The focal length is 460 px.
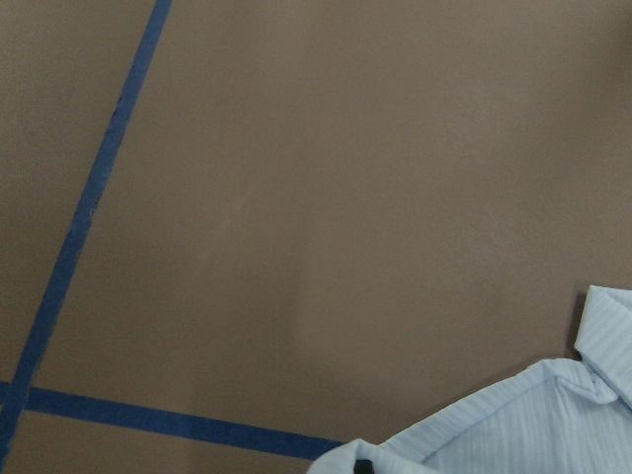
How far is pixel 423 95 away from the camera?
0.290 metres

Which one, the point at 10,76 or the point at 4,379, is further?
the point at 10,76

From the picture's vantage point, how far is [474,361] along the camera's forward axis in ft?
0.770

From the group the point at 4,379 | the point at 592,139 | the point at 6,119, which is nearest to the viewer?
the point at 4,379

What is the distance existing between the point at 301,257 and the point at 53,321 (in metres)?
0.124

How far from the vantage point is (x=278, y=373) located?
22.3 centimetres

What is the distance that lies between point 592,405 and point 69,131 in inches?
12.33

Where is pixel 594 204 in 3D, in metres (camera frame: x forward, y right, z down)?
(0.277, 0.168, -0.021)

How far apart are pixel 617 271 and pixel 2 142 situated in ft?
1.153

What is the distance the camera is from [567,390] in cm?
23.2

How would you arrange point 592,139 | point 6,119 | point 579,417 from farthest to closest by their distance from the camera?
point 592,139, point 6,119, point 579,417

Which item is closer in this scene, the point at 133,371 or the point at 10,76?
the point at 133,371

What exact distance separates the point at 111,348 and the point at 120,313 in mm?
17

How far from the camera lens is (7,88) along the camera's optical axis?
26.0 cm

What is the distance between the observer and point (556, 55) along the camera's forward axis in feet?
1.029

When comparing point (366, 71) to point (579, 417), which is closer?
point (579, 417)

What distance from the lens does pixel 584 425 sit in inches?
8.97

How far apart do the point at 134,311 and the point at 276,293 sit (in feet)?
0.228

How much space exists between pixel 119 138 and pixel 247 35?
104 mm

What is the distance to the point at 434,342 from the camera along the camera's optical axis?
237 millimetres

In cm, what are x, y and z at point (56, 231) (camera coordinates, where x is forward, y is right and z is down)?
(23.5, -13.3, -0.4)

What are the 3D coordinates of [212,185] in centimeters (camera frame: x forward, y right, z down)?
(25.3, -5.7, -3.0)

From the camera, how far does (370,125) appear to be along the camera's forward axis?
278mm
